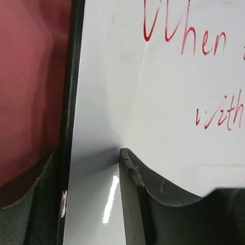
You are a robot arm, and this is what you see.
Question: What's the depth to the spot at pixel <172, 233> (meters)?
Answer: The depth is 0.057 m.

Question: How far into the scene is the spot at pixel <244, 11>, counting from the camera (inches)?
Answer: It's about 9.4 in away.

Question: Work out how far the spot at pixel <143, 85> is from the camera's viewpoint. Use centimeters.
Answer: Somewhere near 16.1 cm.

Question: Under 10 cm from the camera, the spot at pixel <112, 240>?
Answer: No.

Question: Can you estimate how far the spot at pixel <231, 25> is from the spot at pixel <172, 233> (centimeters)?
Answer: Approximately 22.1 cm.

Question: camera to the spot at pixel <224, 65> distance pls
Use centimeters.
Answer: It's about 23.0 cm away.

